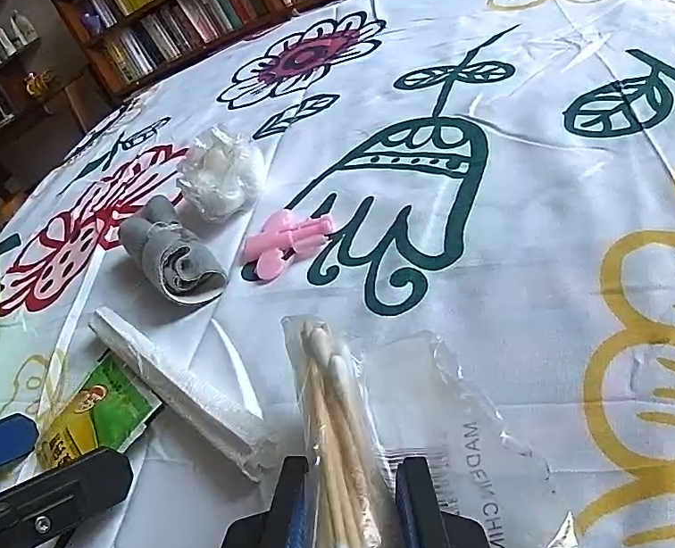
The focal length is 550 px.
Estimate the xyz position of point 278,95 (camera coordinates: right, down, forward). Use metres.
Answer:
(-0.042, -0.125, 0.369)

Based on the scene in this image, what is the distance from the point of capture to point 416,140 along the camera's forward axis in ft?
0.81

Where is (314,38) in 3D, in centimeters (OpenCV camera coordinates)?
(-2.1, -20.4, 44.5)

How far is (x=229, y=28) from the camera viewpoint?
6.145ft

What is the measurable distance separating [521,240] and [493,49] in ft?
0.56

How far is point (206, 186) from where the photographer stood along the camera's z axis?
25.6 cm

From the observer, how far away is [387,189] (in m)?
0.22

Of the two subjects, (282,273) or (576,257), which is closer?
(576,257)

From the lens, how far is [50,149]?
2553mm

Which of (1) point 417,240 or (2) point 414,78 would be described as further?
(2) point 414,78

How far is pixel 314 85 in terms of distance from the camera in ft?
1.16

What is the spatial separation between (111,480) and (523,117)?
0.21 meters

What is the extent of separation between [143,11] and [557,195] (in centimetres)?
210.3

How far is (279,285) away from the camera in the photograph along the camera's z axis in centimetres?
20.8

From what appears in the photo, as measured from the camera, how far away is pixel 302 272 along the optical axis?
8.22 inches

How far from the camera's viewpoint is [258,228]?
9.68 inches

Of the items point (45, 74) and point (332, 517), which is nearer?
point (332, 517)

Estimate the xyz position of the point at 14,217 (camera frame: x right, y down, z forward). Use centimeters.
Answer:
(-34.1, -6.7, 50.9)

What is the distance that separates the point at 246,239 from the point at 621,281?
160 millimetres

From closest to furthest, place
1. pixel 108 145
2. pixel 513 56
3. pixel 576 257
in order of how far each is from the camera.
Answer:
pixel 576 257
pixel 513 56
pixel 108 145

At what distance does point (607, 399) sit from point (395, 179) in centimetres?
13.6

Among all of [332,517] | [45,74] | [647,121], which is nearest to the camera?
[332,517]

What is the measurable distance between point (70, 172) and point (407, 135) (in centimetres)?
40.2
